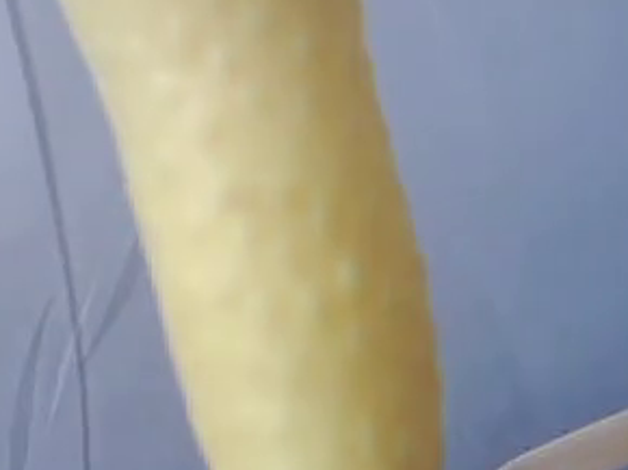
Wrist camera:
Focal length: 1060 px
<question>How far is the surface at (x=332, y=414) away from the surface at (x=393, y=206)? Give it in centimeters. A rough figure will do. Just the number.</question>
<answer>2</answer>
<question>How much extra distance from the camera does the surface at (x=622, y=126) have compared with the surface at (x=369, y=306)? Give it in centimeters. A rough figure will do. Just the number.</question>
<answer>54</answer>
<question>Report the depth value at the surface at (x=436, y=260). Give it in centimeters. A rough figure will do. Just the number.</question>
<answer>61</answer>
